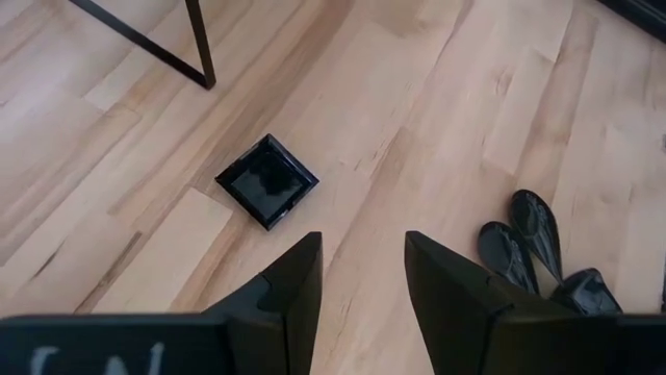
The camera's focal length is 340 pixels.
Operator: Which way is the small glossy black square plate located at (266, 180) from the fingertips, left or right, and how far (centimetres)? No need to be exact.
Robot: 7 centimetres to the left
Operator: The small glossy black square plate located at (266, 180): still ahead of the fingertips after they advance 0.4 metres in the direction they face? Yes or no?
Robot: no
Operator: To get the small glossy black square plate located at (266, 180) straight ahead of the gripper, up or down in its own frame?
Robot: down
